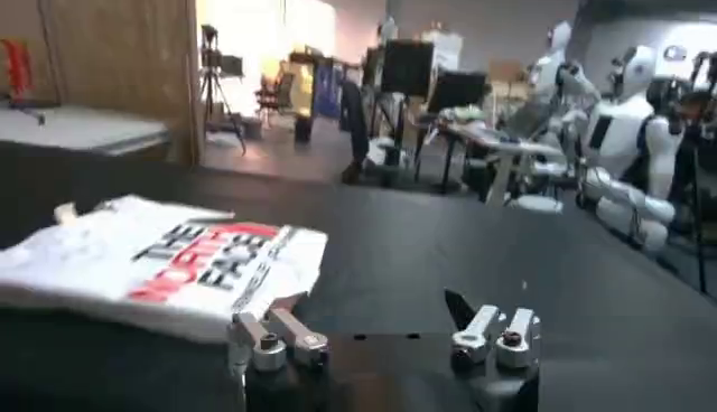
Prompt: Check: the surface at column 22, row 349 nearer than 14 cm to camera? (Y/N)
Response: N

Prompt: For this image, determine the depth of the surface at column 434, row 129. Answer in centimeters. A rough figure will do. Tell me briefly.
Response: Depth: 235 cm.

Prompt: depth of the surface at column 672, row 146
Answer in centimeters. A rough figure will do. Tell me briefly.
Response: 155 cm or so.

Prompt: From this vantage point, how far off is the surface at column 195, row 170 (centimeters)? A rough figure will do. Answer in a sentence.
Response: That's 76 cm.

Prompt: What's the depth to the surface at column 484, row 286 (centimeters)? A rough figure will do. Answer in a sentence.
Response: It's roughly 44 cm from the lens.

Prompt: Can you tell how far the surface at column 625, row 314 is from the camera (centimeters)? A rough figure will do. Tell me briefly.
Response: Close to 41 cm.

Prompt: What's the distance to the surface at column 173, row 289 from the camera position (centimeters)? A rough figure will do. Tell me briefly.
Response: 32 cm, roughly.

